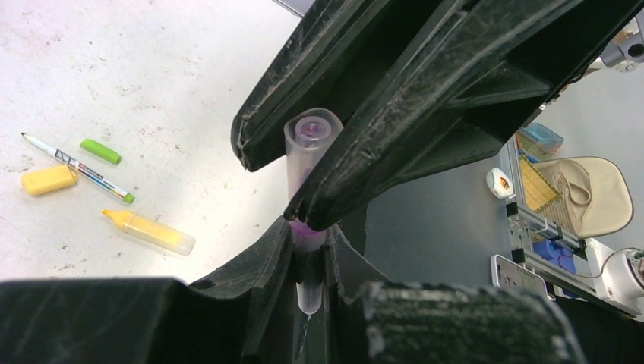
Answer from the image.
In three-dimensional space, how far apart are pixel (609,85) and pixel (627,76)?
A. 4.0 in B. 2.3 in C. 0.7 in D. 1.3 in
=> A
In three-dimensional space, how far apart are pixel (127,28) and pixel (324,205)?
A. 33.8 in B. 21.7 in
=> B
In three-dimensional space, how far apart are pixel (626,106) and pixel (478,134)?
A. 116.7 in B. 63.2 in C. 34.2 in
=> A
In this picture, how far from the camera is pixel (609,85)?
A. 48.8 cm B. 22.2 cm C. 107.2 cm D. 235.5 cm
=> D
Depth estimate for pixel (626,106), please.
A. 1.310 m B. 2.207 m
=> B
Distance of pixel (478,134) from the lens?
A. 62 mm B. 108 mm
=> B
